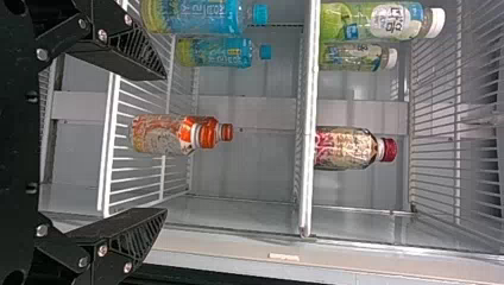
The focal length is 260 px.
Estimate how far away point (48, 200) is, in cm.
53.2
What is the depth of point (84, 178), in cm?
73.6
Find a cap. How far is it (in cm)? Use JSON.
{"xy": [438, 12], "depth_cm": 35.9}
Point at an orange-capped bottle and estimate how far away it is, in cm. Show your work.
Position in the image: (170, 134)
Endpoints: (181, 115), (181, 154)
Apparent size = 154 - 115 = 39 px
Physical size: about 6.2 cm
Depth = focal length * physical size / apparent size = 260 * 6.2 / 39 = 41.3 cm
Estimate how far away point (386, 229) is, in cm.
44.9
